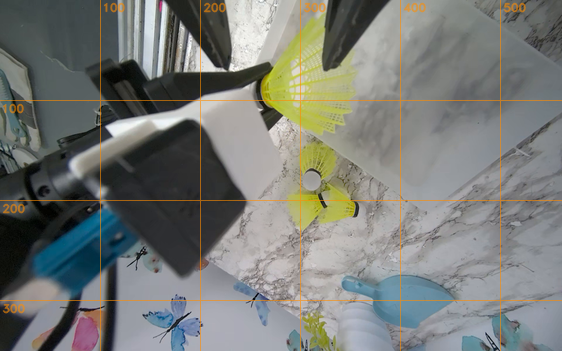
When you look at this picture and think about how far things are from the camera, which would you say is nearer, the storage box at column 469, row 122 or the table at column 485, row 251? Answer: the storage box
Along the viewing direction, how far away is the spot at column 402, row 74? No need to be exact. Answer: 249 mm
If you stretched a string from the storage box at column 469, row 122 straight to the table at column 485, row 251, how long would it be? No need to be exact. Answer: 212 mm
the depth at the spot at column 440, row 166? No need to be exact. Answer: 281 mm
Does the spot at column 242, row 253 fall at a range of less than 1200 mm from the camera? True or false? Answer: true
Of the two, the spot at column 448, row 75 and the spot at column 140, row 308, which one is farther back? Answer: the spot at column 140, row 308
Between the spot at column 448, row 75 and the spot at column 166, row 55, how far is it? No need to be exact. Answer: 411 mm
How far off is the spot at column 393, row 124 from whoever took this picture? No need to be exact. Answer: 278 mm
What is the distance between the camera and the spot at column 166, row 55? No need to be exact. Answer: 331 mm
